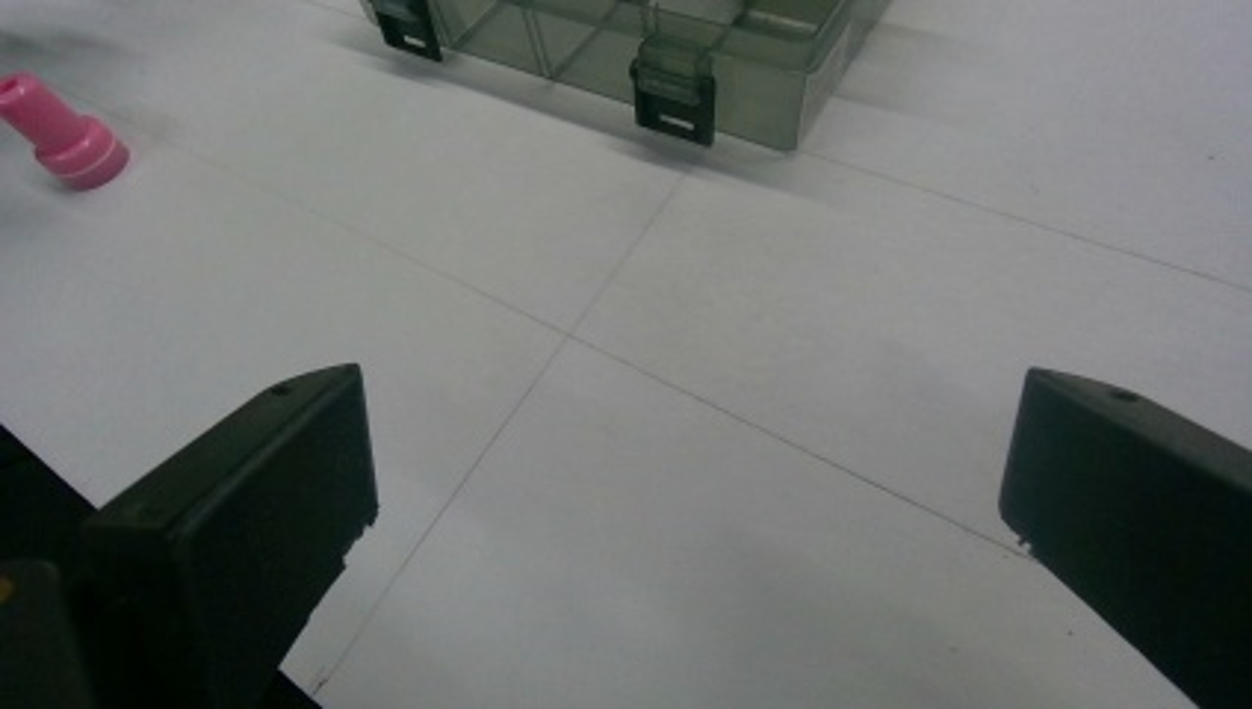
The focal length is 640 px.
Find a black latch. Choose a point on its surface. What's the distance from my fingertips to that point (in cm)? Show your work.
Where the fingertips would meet: pixel (675, 391), depth ≈ 11.2 cm
Black latch: pixel (671, 69), depth ≈ 18.9 cm
Ahead = object depth − fingertip depth = 18.9 − 11.2 = 7.7 cm
Right of the fingertips ≈ 0.5 cm
Down from the fingertips ≈ -9.0 cm
Distance = √(ahead² + right² + down²) = √(7.7² + 0.5² + (-9.0)²) = 11.9 cm
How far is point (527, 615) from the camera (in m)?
0.151
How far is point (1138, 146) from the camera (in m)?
0.192
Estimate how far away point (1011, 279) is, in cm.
17.6
